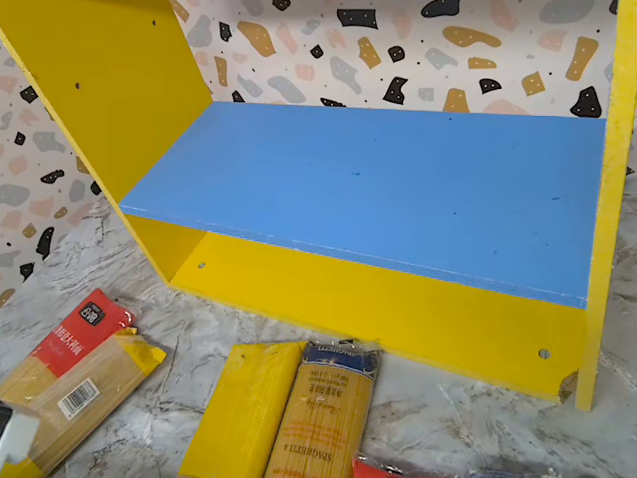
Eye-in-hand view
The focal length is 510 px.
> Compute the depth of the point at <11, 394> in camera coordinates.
About 59.8 cm
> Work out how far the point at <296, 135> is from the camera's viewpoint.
About 58.7 cm
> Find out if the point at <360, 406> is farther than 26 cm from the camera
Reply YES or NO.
YES
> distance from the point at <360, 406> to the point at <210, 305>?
About 24.8 cm
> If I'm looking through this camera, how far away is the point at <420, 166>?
About 49.4 cm
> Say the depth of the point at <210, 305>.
About 65.0 cm
